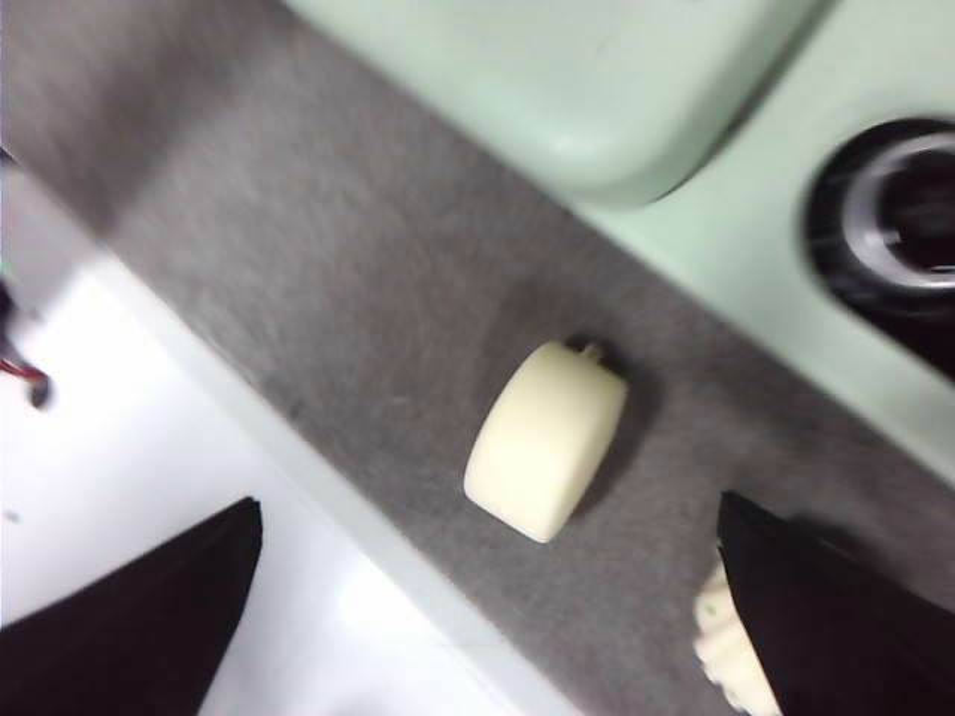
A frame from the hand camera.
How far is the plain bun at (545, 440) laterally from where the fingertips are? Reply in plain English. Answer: Roughly 1.7 centimetres right for the plain bun at (545, 440).
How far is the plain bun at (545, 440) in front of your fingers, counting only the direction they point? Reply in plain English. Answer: 8.5 centimetres more.
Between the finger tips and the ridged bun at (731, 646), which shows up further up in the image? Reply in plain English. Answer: The finger tips are further up in the image.
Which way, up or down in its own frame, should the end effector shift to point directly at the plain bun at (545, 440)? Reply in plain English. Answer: In the gripper's own frame, pointing straight at the plain bun at (545, 440) requires the gripper to move down.
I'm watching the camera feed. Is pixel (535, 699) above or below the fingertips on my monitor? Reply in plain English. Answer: Pixel (535, 699) appears below the fingertips in the picture.
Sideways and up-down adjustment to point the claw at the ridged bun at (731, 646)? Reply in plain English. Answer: Adjust 7.5 centimetres right and 9.0 centimetres down.
